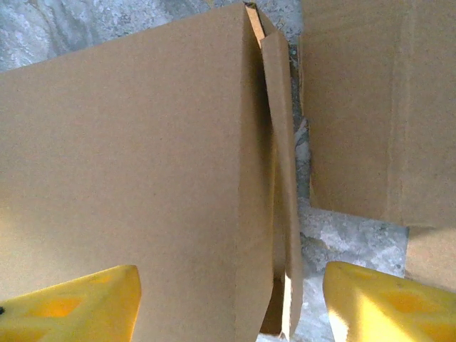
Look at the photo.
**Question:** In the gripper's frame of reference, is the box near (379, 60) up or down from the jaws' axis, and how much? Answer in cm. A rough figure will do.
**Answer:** 6 up

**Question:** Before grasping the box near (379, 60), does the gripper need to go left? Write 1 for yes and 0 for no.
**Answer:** 0

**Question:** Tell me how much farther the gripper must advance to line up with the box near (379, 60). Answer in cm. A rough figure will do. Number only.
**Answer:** 6

